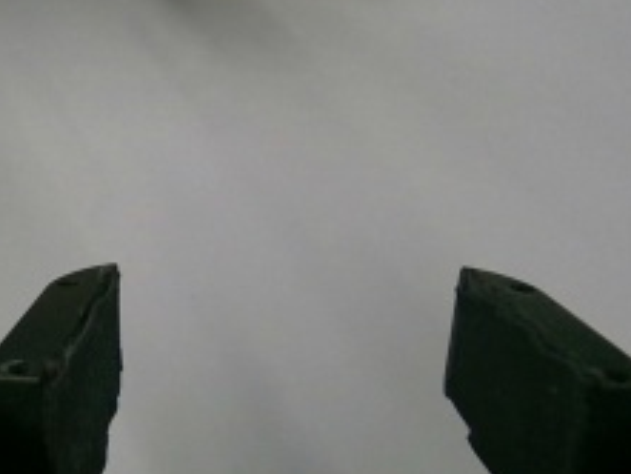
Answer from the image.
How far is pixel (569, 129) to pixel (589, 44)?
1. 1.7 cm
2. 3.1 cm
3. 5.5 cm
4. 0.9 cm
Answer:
3
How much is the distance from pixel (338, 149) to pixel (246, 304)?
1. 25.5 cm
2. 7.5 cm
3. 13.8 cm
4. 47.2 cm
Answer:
2
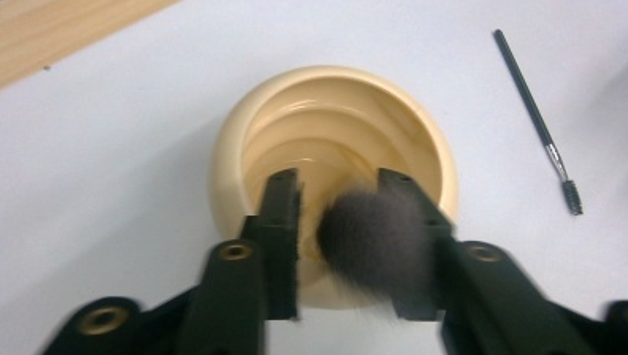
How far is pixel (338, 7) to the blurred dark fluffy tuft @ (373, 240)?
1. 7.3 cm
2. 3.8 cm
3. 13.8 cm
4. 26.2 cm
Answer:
4
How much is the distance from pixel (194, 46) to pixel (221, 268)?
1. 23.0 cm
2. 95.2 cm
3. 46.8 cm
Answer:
1
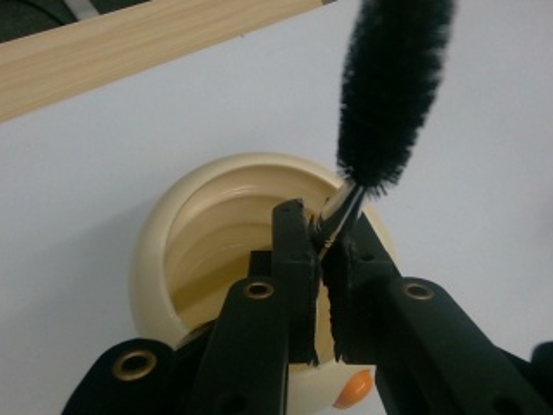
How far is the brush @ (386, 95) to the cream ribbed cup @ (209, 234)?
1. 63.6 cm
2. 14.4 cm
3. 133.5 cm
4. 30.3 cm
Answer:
2
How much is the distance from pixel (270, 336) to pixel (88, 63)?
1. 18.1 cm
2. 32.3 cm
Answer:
2
